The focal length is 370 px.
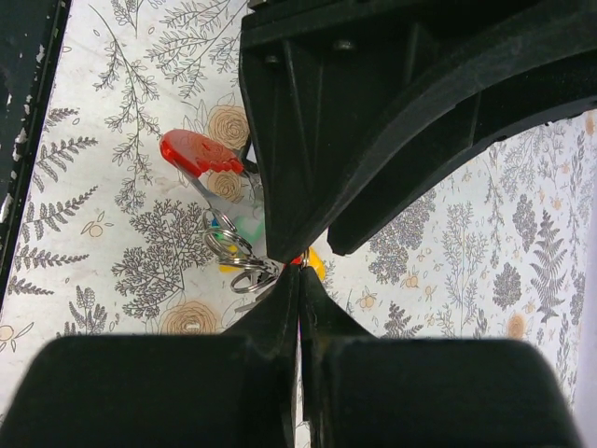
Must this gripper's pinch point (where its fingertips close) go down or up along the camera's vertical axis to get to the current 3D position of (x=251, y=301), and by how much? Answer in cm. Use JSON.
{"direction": "down", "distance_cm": 3.7}

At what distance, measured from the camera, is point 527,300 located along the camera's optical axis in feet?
1.551

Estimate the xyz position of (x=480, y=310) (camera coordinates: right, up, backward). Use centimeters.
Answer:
(20.8, -9.5, -42.2)

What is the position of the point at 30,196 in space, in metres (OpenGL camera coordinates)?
(-0.157, 0.018, -0.208)

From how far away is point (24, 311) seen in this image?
20.8 cm

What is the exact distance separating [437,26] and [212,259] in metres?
0.215

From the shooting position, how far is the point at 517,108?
115 mm

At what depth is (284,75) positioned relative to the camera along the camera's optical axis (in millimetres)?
125

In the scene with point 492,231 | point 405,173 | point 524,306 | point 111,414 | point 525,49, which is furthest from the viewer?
point 524,306

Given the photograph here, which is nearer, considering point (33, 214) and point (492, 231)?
point (33, 214)

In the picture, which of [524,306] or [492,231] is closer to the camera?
[492,231]

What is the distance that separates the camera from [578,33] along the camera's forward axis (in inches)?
2.55

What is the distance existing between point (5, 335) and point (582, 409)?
71.6 cm

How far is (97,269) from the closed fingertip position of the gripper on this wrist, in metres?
0.148

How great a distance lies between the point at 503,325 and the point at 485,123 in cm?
40.4

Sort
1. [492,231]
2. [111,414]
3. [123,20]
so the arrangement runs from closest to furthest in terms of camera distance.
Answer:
[111,414], [123,20], [492,231]

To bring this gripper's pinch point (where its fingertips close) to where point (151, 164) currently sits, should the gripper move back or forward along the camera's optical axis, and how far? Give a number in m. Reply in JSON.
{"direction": "forward", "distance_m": 0.092}

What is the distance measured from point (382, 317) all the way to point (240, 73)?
10.99 inches

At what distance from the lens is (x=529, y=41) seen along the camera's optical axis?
0.067 meters

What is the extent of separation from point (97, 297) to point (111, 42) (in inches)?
6.33

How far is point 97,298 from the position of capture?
226 millimetres

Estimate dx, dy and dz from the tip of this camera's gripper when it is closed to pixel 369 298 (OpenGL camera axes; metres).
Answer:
(0.063, -0.046, -0.188)

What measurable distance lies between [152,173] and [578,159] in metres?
0.600

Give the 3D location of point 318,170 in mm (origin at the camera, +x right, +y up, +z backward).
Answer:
(5, 19, -120)

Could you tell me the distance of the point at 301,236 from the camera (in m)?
0.129

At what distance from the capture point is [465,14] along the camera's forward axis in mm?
77
